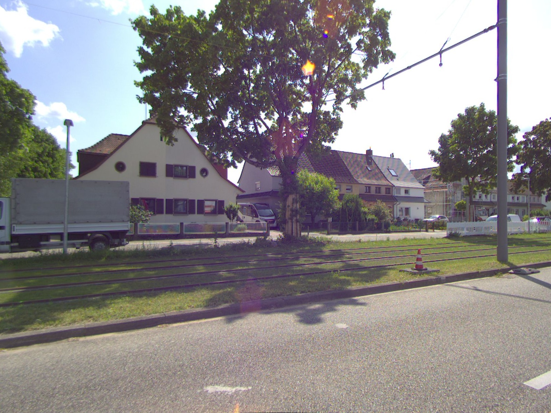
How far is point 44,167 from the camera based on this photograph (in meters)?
37.2

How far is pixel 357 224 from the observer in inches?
1204

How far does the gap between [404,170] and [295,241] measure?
41064mm

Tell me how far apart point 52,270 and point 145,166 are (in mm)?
19145

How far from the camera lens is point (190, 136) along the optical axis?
29054 mm

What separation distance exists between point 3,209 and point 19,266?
3.55 metres

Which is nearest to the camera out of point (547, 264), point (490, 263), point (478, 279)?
point (478, 279)

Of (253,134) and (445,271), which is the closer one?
(445,271)

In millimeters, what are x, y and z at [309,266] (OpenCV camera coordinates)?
(1010, 1699, 9948)

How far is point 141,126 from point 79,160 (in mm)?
5262

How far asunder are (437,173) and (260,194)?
1836 cm

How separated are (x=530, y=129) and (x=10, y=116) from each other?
43652 mm

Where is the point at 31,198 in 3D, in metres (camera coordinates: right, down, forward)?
(-8.64, -0.27, 12.19)

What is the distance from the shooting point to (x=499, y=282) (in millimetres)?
7672

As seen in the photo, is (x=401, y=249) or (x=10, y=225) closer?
(x=10, y=225)

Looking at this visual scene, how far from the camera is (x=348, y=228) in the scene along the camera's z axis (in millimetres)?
29927

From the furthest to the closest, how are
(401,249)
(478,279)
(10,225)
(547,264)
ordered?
(401,249) > (10,225) > (547,264) > (478,279)

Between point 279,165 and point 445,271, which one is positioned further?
point 279,165

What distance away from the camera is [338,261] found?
35.6 feet

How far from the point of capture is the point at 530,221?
96.6 ft

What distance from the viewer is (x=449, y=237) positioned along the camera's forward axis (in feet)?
69.1

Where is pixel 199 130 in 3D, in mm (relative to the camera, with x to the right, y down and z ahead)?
(-3902, -3789, 17625)

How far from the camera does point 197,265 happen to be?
33.2 ft
